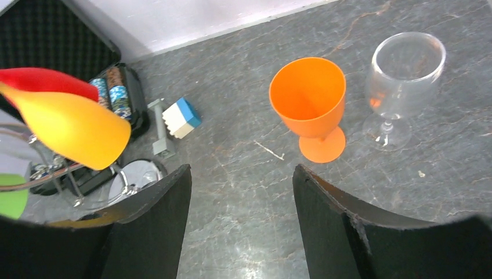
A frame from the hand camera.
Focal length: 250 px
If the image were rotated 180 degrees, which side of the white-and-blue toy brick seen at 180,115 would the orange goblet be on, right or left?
Left

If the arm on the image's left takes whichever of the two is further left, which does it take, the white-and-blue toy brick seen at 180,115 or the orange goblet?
The white-and-blue toy brick

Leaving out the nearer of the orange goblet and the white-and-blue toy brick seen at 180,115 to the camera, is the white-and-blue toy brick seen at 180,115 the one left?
Yes

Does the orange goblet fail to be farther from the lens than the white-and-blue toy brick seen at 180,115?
Yes

